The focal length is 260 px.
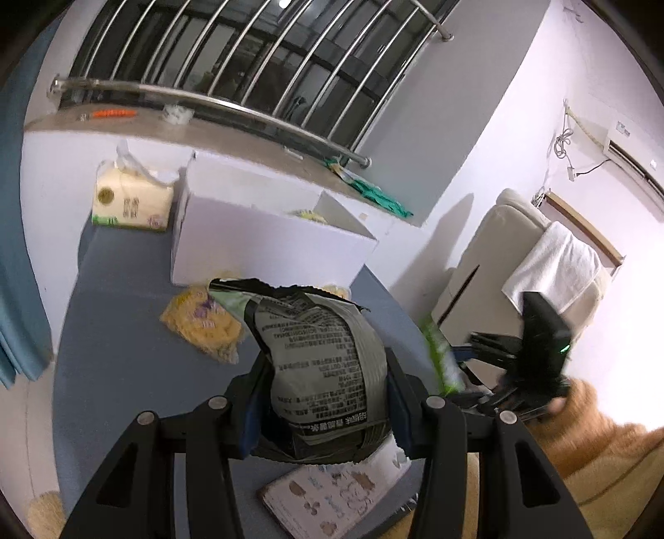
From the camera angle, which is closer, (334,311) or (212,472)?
(212,472)

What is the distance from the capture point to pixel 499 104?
22.08 inches

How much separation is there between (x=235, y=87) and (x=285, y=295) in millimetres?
931

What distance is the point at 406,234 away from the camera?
0.826 m

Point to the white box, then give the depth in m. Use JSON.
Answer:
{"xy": [266, 244], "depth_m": 0.298}

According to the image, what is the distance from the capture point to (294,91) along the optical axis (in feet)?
2.404

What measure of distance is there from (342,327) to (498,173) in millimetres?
1128

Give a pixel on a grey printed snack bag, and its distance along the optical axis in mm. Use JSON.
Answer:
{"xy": [319, 351], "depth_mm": 85}

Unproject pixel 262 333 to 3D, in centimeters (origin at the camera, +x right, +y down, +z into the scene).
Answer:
(-2.3, 1.7, 8.8)

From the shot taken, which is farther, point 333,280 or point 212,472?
point 333,280

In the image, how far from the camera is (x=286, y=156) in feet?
2.253

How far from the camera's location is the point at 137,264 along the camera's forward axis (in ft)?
0.845

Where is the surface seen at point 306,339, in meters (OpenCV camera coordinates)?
(-0.007, 0.018, 0.086)

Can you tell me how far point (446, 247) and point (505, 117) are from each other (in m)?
0.625

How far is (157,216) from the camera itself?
30.8cm

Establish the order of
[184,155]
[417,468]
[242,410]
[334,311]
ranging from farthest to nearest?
[184,155] > [417,468] > [334,311] > [242,410]

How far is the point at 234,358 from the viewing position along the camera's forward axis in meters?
0.240

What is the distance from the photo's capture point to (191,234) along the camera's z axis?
0.242 meters

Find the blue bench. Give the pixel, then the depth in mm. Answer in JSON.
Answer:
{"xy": [123, 311], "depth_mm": 203}

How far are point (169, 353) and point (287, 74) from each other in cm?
94.8
